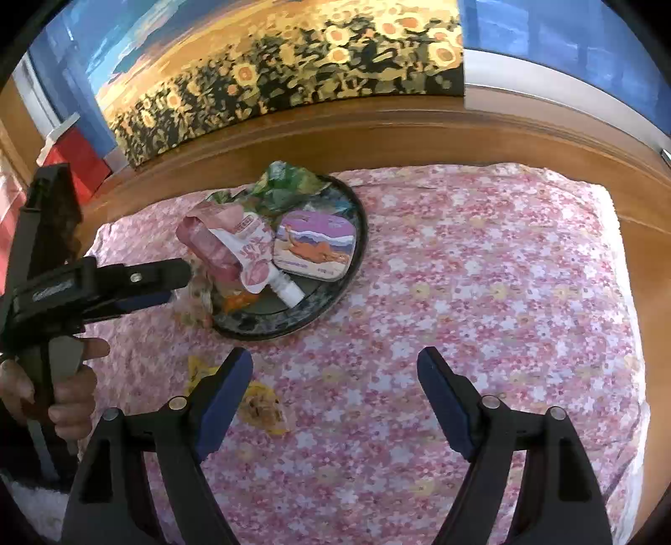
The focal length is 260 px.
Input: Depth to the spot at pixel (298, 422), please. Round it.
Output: Roughly 0.15 metres.
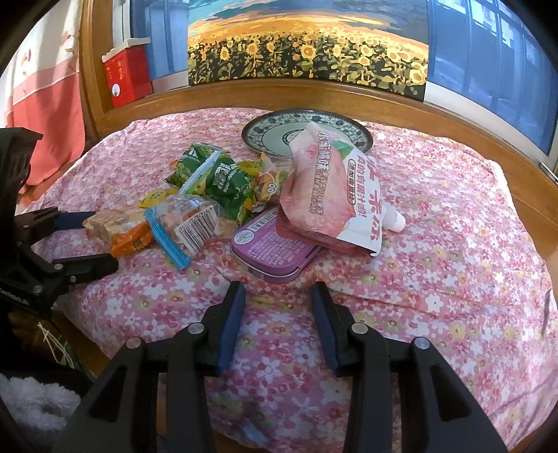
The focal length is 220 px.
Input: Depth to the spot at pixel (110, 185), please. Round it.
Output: Roughly 0.21 metres.
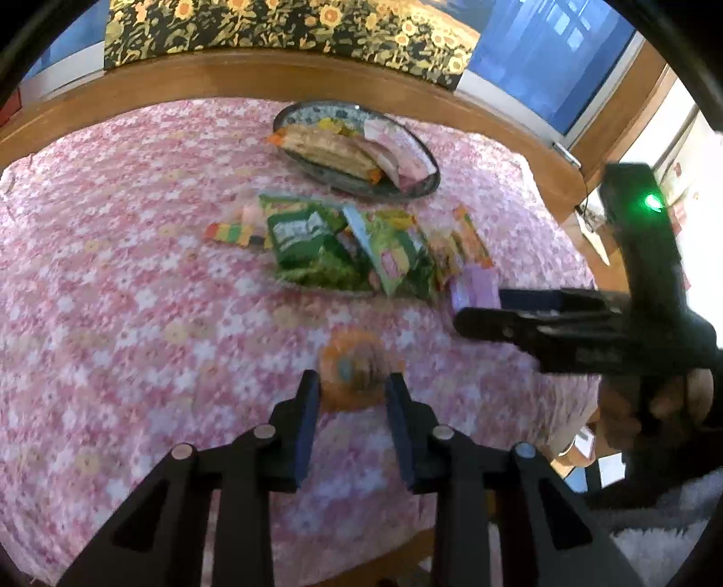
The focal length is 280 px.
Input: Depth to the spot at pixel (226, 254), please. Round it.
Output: Roughly 0.15 metres.
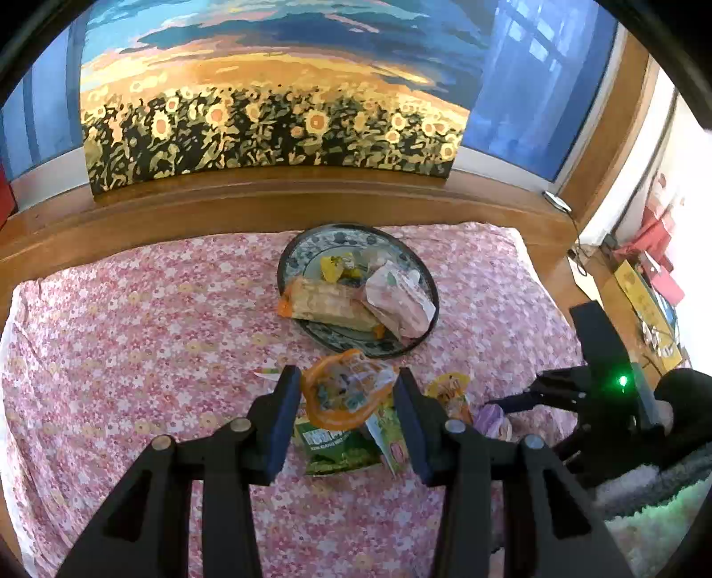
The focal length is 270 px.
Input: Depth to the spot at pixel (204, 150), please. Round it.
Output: Roughly 0.23 metres.
